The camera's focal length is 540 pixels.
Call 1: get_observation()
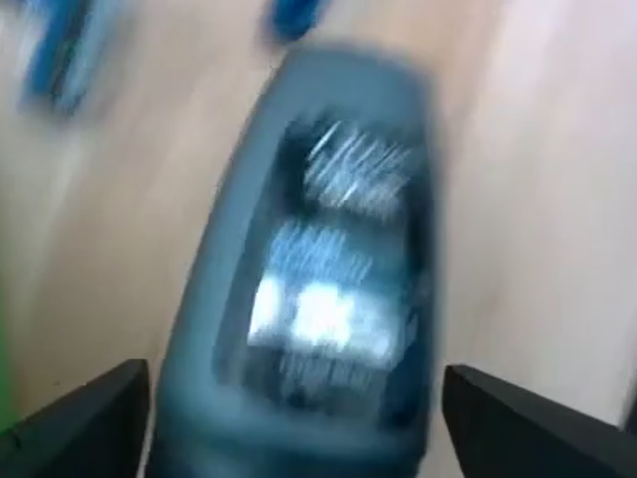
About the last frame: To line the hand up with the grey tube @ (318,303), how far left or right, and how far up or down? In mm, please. 1 millimetre to the right; 23 millimetres up
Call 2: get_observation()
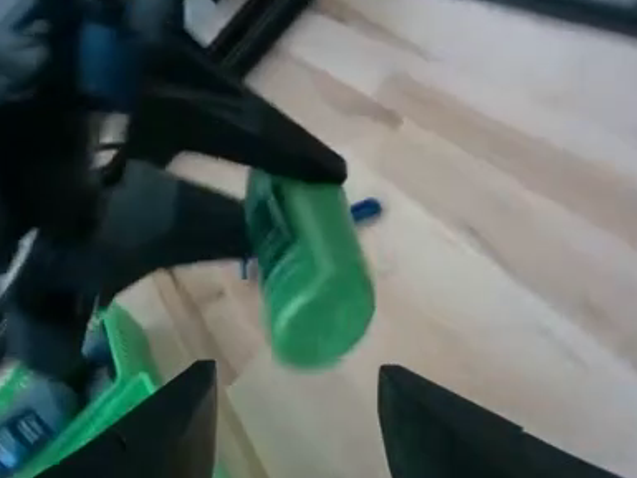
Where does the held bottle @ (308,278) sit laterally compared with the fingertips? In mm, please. 6 millimetres to the right
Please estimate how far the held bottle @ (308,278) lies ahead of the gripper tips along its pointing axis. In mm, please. 41 millimetres
